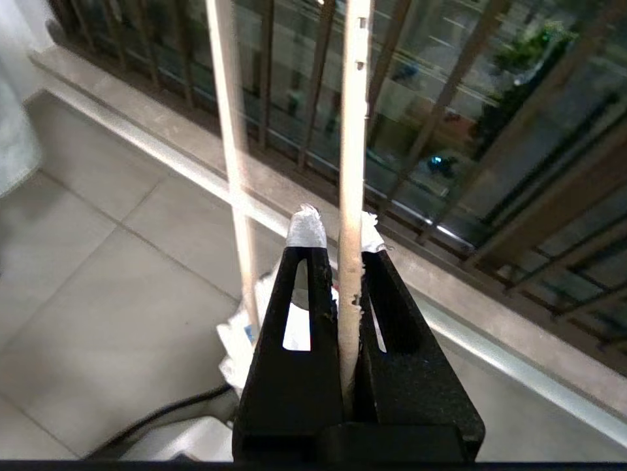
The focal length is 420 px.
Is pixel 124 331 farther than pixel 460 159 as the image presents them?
Yes

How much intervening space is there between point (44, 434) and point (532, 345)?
1.334 meters

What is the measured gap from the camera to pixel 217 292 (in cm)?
133.8

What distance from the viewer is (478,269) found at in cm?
110.9

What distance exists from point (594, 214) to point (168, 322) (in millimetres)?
1123

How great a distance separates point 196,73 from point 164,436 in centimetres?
90.1

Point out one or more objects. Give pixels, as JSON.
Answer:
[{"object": "wire", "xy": [176, 405]}]

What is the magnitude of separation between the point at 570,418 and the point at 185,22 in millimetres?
1470

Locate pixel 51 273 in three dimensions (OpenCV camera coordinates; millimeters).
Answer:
(-840, 120, 1322)

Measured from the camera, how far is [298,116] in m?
1.026

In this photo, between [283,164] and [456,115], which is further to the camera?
[283,164]

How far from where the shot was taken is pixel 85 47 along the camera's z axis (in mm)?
1299

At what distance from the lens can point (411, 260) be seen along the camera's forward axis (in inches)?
45.34

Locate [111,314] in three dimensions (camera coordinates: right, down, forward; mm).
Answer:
(-624, 244, 1285)

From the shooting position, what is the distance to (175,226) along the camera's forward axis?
1.408m

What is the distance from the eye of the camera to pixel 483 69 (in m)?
0.699

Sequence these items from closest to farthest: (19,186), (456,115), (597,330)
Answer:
(456,115)
(597,330)
(19,186)

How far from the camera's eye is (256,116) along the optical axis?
3.627 ft
